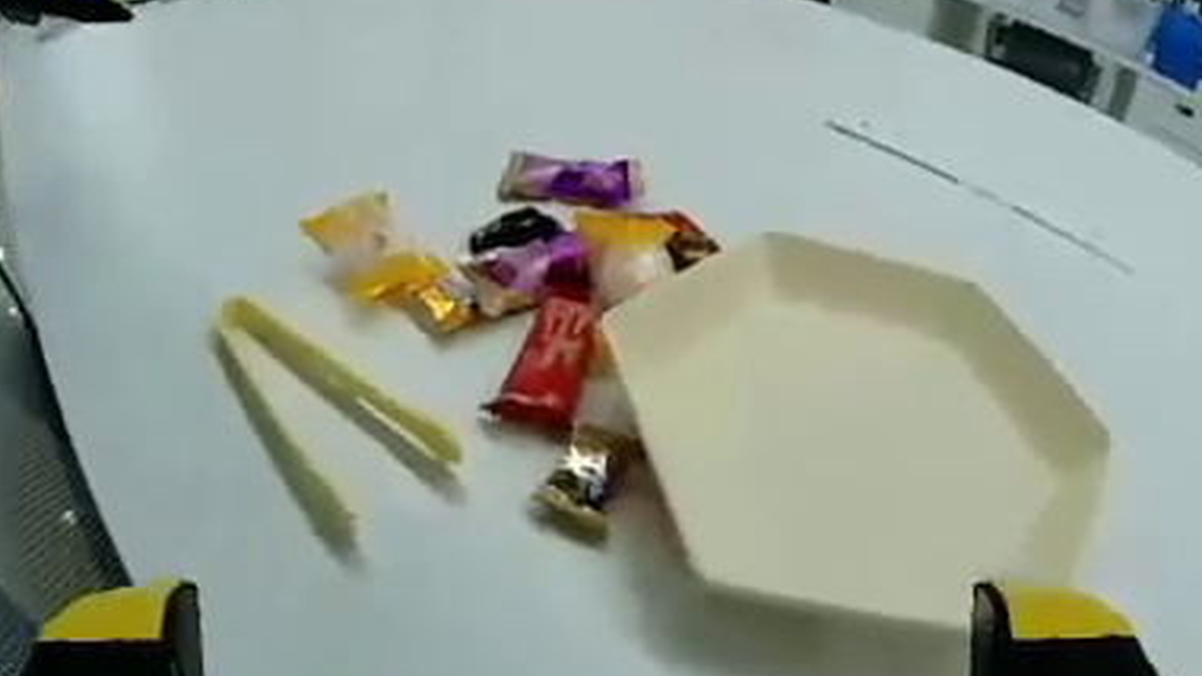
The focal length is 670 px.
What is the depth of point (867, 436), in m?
0.251
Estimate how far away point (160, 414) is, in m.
0.234
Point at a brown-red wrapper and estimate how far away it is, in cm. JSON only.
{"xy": [543, 385], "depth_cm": 25.2}
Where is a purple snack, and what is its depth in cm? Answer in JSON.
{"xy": [534, 179], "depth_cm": 39.0}
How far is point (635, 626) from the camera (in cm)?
18.7
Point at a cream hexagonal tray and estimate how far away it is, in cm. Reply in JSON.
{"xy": [867, 442], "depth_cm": 24.8}
